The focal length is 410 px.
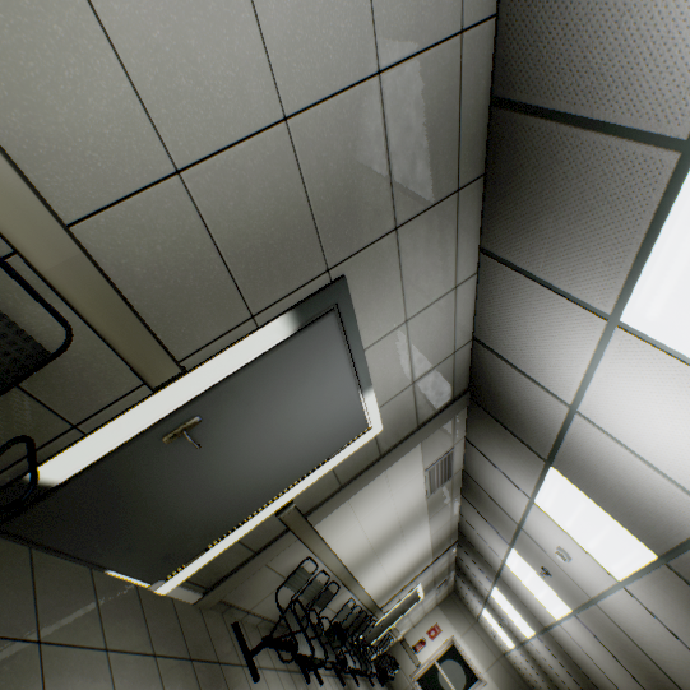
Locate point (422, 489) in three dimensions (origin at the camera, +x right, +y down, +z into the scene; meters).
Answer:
(1.03, 1.92, 5.53)

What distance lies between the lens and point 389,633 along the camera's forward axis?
11.1 meters

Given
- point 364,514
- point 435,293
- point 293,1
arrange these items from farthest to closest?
point 364,514 → point 435,293 → point 293,1

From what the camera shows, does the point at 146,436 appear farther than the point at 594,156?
Yes

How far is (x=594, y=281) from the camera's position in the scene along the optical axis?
232 centimetres

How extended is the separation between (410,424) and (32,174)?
11.5 feet

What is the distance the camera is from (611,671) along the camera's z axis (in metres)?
5.63

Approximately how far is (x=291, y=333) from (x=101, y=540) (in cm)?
169

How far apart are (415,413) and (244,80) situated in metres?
3.20

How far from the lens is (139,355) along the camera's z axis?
181 cm

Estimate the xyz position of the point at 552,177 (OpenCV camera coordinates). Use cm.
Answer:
(109, -88, 217)

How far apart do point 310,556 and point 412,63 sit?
455 centimetres

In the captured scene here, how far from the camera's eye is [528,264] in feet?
8.73

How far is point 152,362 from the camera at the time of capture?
1.88 meters

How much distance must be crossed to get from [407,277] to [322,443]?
148 centimetres

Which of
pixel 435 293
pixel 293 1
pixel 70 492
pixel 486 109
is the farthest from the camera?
pixel 435 293

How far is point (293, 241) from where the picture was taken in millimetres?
2008

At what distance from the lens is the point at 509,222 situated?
2589 mm

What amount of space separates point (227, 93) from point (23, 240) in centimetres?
87

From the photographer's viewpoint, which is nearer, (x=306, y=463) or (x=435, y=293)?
(x=435, y=293)

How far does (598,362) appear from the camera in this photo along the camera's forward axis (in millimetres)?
2672

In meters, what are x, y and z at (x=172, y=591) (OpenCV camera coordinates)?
(-1.37, 1.96, 3.25)

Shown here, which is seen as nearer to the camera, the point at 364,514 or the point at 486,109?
the point at 486,109
